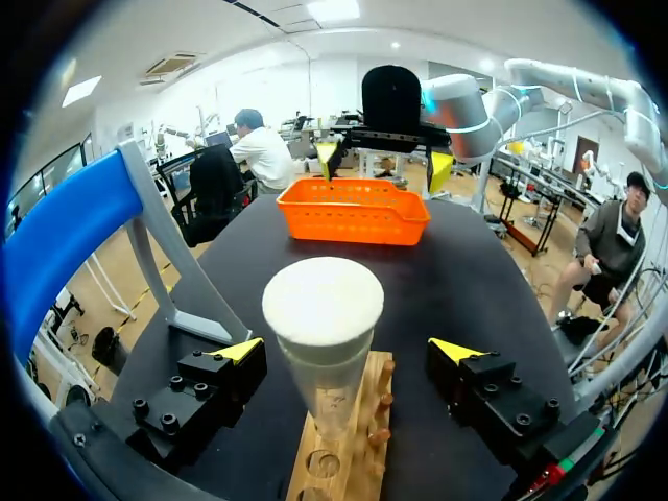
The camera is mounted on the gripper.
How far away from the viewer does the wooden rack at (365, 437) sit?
approximately 6.3 inches

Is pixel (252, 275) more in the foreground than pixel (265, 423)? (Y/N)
N

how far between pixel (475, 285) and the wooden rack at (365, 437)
approximately 11.9 inches

